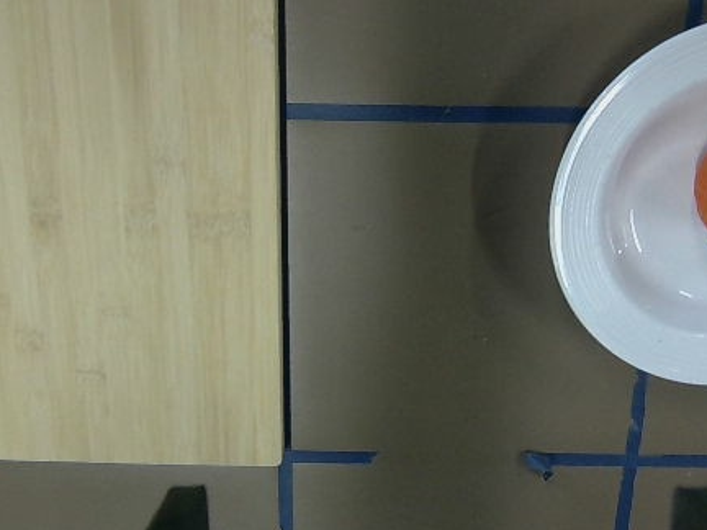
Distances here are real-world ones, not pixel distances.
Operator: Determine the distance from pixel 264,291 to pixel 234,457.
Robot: 4.8 in
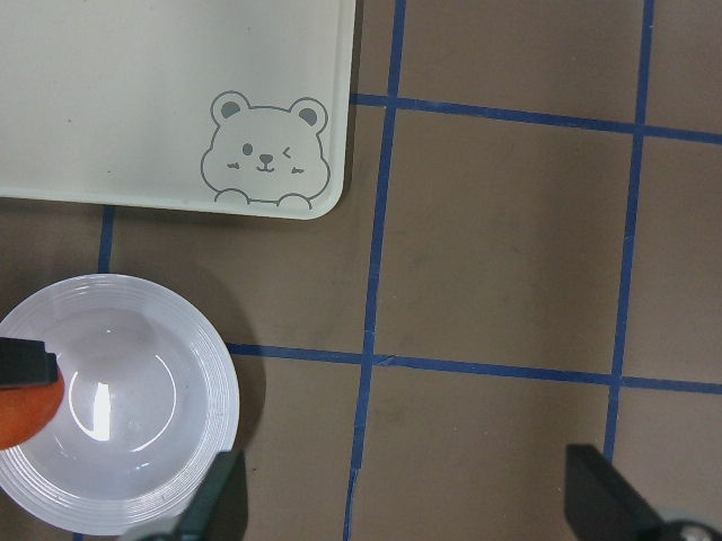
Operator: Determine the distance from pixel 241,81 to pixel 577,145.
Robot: 12.4 in
